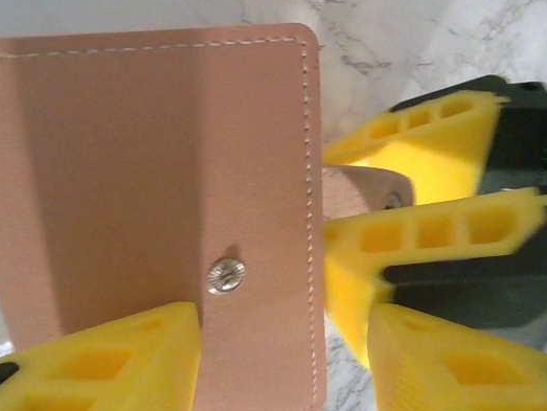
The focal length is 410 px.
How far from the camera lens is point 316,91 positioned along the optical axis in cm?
8.6

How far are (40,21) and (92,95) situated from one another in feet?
0.11

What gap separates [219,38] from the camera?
75mm

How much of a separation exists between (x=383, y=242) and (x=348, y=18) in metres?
0.09

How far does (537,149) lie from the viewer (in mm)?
124

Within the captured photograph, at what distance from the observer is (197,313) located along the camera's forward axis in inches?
3.65

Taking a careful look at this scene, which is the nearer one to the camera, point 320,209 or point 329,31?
point 320,209

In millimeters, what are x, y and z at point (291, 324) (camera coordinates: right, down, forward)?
(4, 30, 103)

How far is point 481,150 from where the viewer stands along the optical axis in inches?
5.03

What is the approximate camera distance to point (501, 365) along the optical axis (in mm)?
67

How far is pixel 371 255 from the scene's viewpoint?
0.09 metres

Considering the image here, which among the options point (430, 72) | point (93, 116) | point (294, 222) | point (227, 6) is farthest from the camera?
point (430, 72)

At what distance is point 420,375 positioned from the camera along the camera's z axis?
0.06 metres

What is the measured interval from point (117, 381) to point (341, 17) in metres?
0.13

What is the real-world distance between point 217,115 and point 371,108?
0.10 meters

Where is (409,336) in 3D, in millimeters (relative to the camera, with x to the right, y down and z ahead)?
(25, 24, 74)

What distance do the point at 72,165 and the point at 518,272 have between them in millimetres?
84

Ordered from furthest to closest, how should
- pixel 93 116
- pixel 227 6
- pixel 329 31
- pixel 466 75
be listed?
pixel 466 75 → pixel 329 31 → pixel 227 6 → pixel 93 116

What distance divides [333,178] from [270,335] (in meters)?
0.05

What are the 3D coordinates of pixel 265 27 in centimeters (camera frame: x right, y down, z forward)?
(-0.2, -3.4, 7.8)

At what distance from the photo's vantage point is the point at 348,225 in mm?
105

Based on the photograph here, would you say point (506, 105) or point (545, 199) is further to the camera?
point (506, 105)

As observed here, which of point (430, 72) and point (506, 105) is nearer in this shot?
point (506, 105)
